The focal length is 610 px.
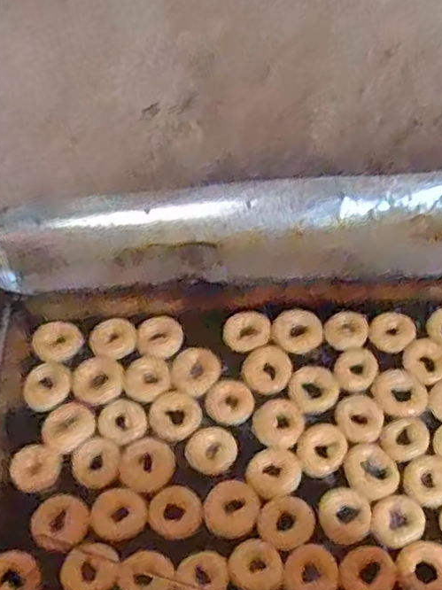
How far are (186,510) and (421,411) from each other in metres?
0.37

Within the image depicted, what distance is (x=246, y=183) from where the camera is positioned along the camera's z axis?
95.1cm

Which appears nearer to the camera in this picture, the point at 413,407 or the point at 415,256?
the point at 413,407

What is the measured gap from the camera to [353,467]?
80.9 cm

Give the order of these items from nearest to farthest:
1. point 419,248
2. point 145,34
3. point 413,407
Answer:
point 145,34 < point 413,407 < point 419,248

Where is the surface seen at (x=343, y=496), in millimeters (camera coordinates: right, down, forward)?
(167, 277, 789)

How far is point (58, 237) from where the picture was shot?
0.98 metres

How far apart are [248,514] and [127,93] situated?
550mm

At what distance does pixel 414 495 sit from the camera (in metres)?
0.78

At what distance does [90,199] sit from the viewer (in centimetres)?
96.9

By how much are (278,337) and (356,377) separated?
0.451ft

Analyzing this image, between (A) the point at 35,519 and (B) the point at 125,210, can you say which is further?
(B) the point at 125,210

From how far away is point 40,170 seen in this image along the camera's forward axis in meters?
0.92

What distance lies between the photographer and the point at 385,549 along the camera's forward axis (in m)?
0.74

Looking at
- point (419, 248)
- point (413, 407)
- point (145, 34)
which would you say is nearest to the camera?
point (145, 34)

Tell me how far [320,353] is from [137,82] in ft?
1.41

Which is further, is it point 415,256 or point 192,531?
point 415,256

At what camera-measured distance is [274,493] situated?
804 millimetres

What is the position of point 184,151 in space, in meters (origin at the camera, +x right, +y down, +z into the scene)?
(-0.046, -0.180, 0.893)

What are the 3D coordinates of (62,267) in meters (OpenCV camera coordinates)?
(-0.239, -0.030, 0.985)

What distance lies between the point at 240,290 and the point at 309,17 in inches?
14.23

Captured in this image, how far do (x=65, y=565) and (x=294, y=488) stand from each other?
32.8cm

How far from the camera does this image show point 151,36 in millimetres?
765
